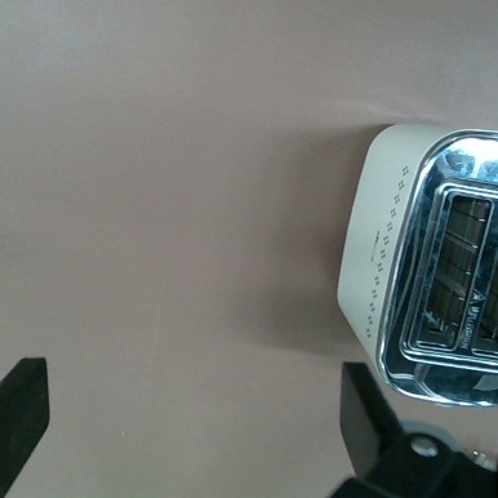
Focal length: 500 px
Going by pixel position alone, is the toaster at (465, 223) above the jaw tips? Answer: yes
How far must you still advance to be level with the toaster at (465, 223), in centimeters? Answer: roughly 28.0 centimeters
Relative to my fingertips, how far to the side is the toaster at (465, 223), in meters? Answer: right by 0.222 meters
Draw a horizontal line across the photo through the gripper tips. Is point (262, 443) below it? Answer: yes
